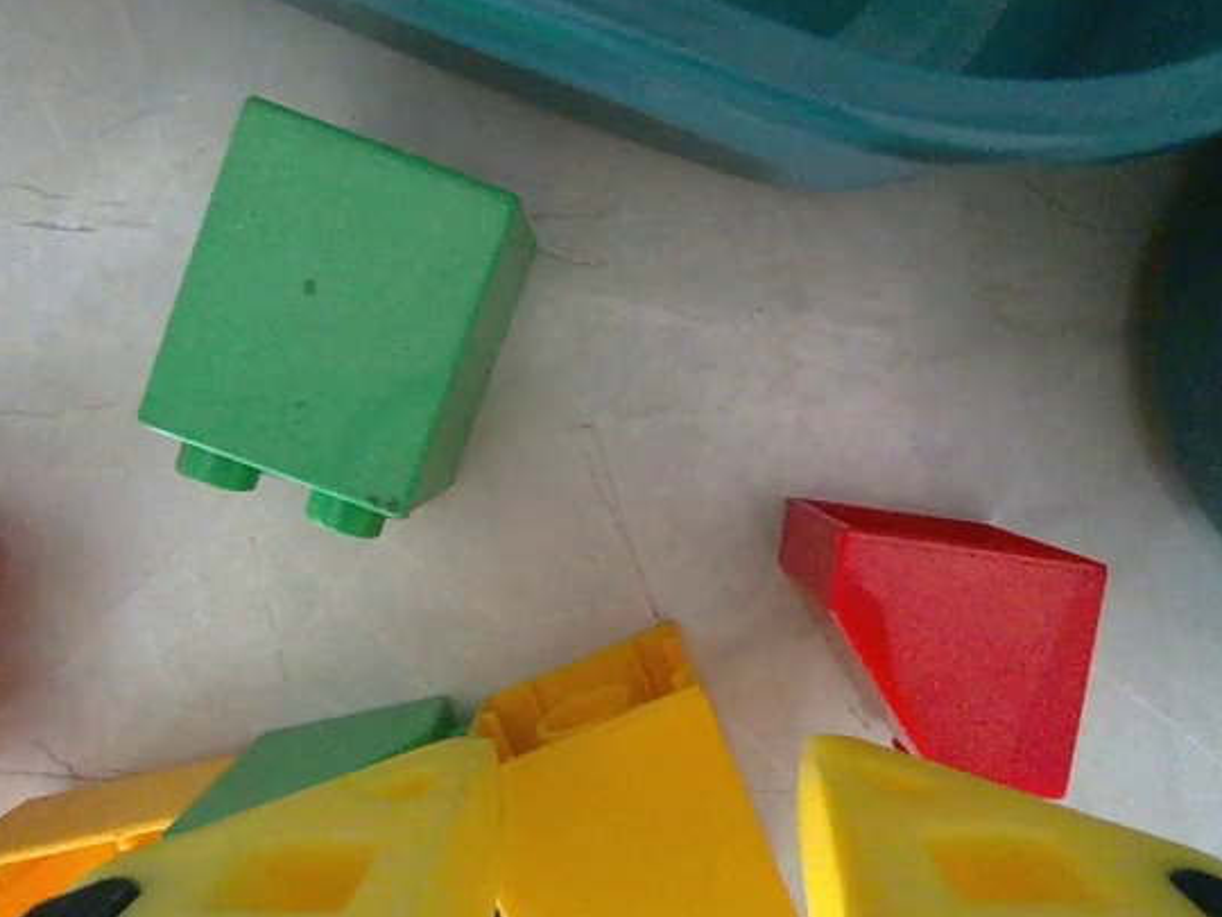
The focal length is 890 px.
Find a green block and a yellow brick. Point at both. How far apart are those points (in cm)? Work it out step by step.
Green block: at (340, 311), depth ≈ 9.7 cm
Yellow brick: at (623, 832), depth ≈ 10.2 cm
Offset in the image plane ≈ 6.7 cm
Depth offset = 10.2 − 9.7 = 0.5 cm
Distance = √(offset in the image plane² + depth offset²) = √(6.7² + 0.5²) = 6.7 cm
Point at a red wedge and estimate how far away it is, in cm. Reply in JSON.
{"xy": [951, 628], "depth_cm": 10.2}
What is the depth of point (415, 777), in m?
0.081
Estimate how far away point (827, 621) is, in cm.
11.4
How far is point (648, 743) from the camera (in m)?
0.101
